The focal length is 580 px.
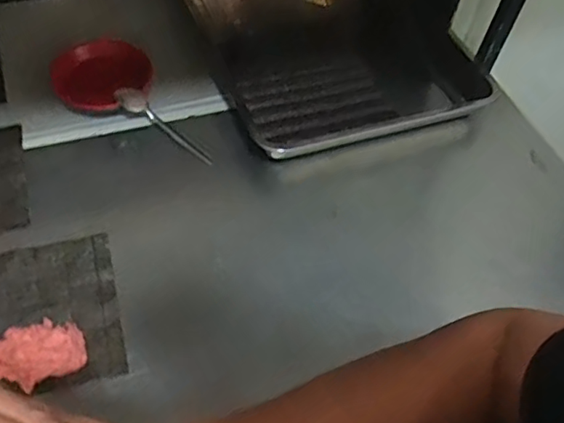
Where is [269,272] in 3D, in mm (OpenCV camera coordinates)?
(-15, 74, 694)

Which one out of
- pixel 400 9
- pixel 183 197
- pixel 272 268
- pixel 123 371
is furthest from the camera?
pixel 400 9

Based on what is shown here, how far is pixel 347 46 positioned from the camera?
1.11 meters

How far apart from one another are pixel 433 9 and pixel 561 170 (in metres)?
0.33

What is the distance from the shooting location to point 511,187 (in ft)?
2.93

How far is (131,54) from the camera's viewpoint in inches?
32.70

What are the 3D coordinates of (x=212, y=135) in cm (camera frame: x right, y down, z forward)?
(-9.5, -10.3, 78.8)

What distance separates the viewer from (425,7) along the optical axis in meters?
0.95

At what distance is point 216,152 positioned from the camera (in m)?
0.79

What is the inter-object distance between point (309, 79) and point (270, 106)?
0.239 ft

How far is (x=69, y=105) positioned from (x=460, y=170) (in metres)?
0.59

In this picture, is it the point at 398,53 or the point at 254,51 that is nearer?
the point at 254,51

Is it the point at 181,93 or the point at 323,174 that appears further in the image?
the point at 181,93

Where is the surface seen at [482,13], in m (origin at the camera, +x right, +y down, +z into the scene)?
(0.306, -0.301, 0.880)

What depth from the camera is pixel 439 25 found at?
93.4 centimetres

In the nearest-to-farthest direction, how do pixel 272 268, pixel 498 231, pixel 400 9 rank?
1. pixel 272 268
2. pixel 498 231
3. pixel 400 9

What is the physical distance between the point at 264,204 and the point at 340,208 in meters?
0.11

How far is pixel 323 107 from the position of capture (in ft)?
2.63

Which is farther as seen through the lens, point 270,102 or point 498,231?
point 498,231

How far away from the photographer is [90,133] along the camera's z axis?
0.79 meters

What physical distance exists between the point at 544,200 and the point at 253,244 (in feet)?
1.55

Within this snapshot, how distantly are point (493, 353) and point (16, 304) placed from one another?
528 millimetres

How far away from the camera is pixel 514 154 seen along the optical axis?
0.85 metres
